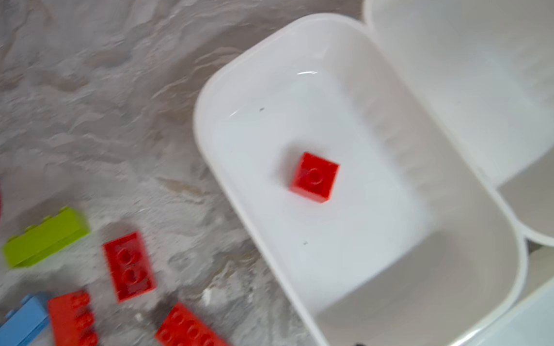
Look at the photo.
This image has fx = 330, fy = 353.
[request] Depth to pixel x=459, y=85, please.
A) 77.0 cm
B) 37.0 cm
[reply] B
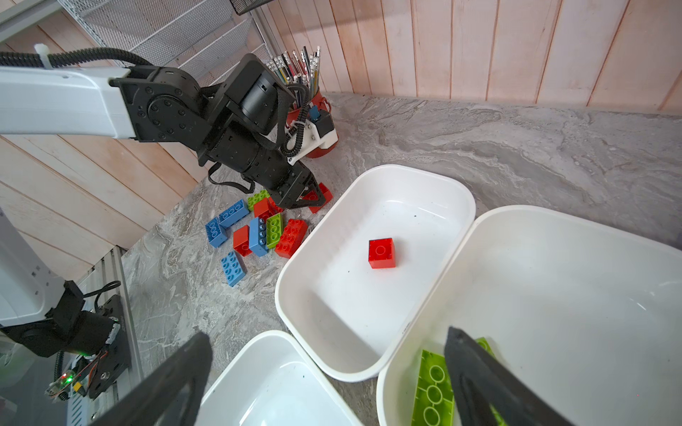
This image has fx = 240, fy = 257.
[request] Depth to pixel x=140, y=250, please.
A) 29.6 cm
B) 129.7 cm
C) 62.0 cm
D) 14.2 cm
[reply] C
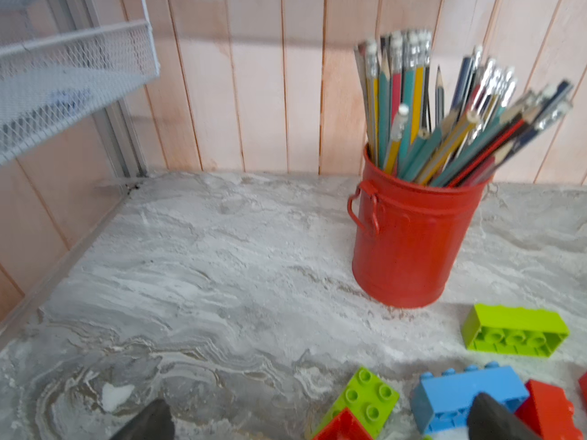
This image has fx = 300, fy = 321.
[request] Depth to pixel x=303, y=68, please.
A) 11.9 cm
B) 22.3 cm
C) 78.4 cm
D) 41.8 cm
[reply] D
